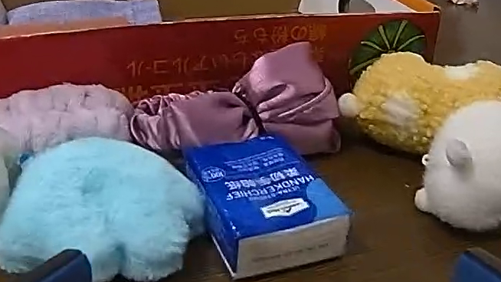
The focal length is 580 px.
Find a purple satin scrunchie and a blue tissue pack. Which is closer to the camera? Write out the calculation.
Purple satin scrunchie: at (283, 98), depth ≈ 30.5 cm
Blue tissue pack: at (270, 216), depth ≈ 23.0 cm
Compare the depths: 23.0 < 30.5
Answer: blue tissue pack
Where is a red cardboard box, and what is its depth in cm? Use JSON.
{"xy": [211, 29], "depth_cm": 32.4}
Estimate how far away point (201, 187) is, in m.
0.255
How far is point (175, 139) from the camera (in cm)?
28.0
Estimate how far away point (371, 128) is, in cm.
32.4
